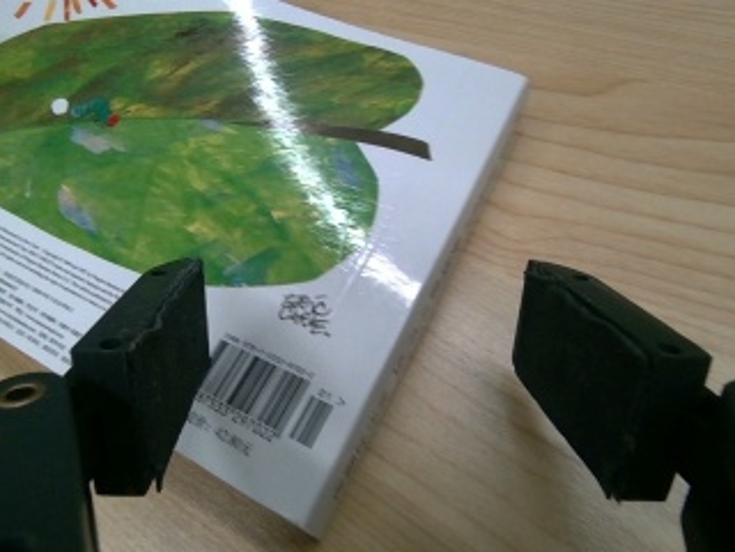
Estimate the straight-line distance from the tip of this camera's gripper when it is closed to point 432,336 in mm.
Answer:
21

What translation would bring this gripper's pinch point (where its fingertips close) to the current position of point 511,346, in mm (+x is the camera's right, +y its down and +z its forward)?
(35, 10, 7)

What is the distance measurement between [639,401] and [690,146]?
0.11m

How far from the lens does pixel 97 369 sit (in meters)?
0.06

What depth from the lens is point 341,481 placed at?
94 mm

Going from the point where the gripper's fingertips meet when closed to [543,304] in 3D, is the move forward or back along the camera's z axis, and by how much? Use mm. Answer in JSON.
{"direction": "back", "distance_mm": 24}

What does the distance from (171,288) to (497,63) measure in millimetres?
145

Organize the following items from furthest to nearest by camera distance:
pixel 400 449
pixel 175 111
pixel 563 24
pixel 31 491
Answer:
pixel 563 24
pixel 175 111
pixel 400 449
pixel 31 491

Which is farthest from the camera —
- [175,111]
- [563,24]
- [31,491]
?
[563,24]

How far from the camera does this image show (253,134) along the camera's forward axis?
12.9 centimetres

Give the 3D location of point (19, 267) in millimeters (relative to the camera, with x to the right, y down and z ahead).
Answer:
(-83, -2, 111)

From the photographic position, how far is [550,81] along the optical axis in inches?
6.60

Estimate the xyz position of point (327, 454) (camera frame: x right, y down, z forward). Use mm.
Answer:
(-7, 31, 86)

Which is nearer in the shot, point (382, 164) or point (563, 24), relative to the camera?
point (382, 164)

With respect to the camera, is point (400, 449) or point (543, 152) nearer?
point (400, 449)

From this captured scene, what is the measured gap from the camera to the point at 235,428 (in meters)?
0.09

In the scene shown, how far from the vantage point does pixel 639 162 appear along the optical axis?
146mm

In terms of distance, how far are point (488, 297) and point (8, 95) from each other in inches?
5.97

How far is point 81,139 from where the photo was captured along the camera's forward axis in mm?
132

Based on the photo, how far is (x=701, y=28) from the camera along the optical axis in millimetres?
174

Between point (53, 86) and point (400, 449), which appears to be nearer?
point (400, 449)

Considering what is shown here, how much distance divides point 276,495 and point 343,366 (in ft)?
0.08

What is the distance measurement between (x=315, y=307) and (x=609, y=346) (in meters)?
0.05

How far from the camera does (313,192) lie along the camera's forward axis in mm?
115

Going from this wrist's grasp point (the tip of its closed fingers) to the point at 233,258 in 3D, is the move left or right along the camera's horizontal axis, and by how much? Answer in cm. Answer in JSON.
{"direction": "left", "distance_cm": 2.7}

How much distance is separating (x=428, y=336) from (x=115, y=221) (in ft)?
0.27

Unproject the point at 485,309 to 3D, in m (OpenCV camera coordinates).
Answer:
(0.028, 0.008, 0.125)
